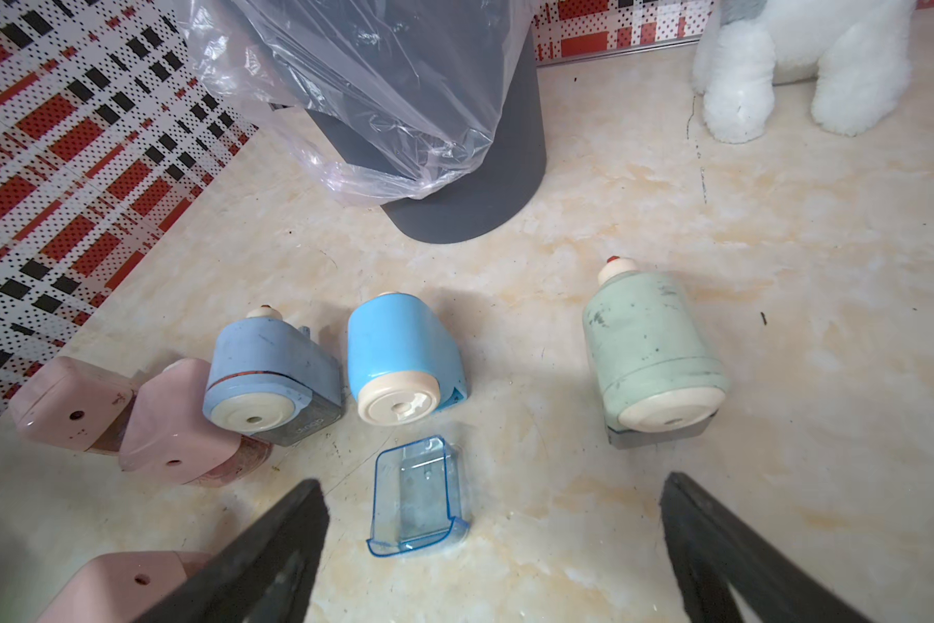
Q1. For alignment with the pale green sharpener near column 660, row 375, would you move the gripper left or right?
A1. right

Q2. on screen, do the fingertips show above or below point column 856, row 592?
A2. above

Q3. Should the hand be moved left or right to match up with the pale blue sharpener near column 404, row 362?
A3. left

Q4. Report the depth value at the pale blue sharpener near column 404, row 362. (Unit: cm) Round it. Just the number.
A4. 21

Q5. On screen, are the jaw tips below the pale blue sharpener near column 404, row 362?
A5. yes

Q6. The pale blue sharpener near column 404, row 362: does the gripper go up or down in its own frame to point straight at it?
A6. down

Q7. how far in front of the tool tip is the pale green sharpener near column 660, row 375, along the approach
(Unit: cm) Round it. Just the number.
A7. 6

